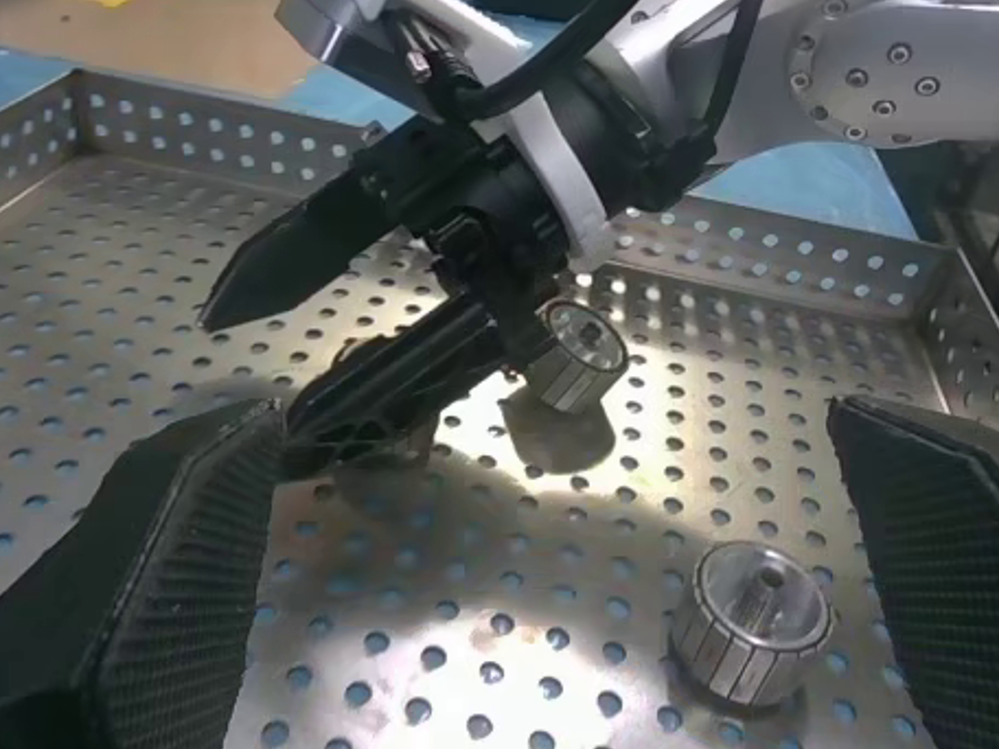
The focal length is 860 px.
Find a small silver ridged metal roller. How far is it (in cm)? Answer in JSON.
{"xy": [754, 620], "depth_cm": 20.4}
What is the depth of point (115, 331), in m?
0.30
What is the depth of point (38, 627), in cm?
6.1
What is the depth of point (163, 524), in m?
0.07
